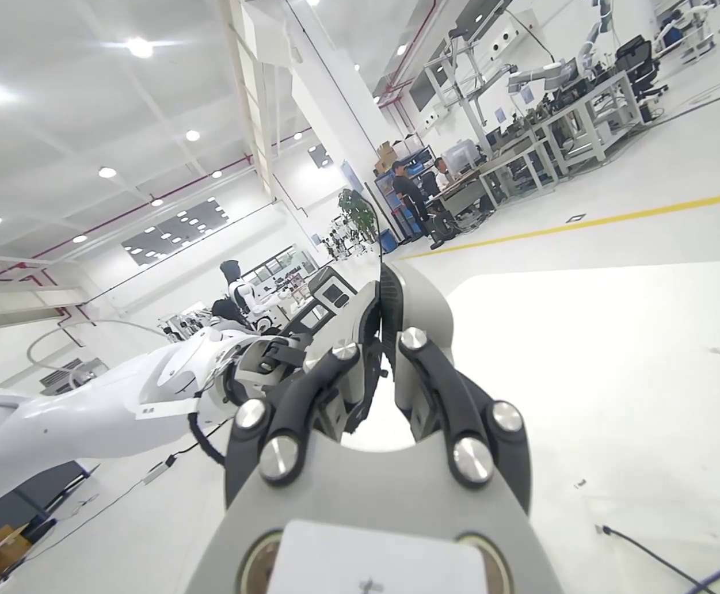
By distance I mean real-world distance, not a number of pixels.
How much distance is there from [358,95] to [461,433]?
18.217ft

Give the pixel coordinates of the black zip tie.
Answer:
(378,250)

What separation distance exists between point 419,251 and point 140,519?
14.388ft

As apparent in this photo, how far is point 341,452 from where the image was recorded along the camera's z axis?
6.4cm

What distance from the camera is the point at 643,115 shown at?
9.501 ft

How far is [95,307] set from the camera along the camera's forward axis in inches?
230.10

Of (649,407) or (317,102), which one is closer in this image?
(649,407)

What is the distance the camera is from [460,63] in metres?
3.805

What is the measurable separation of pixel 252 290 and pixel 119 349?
474.7cm

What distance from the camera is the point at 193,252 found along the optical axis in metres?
6.329

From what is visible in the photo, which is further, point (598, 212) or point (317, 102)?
point (317, 102)

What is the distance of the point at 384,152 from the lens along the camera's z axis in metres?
4.240

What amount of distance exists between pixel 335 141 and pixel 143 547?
5.097m

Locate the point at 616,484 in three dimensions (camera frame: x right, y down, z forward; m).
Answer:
(0.232, 0.168, 0.227)

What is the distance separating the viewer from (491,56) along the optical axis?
12.719 feet

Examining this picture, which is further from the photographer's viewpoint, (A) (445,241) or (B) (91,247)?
(B) (91,247)

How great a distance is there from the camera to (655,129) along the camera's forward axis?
262.0 cm

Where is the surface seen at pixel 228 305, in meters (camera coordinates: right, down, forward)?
(-1.353, 0.075, 2.808)
